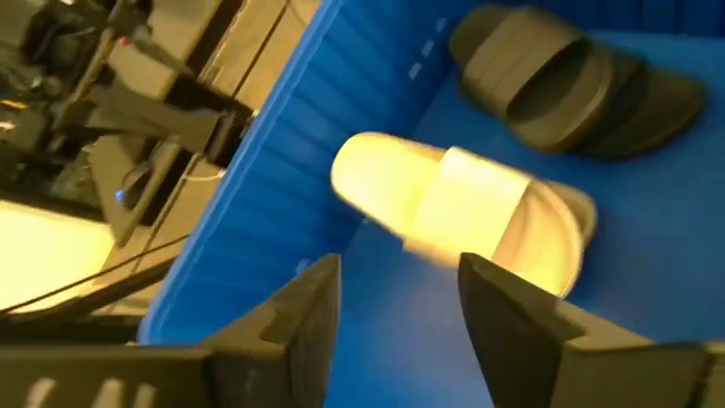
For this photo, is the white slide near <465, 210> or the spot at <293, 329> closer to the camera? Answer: the spot at <293, 329>
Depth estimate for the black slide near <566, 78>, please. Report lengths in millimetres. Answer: 296 mm
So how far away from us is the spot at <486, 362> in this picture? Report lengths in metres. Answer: 0.087 m
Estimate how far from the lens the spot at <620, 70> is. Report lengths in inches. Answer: 11.8 in
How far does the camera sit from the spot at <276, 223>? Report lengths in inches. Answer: 15.0 in
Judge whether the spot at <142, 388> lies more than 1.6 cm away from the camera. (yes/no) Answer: yes
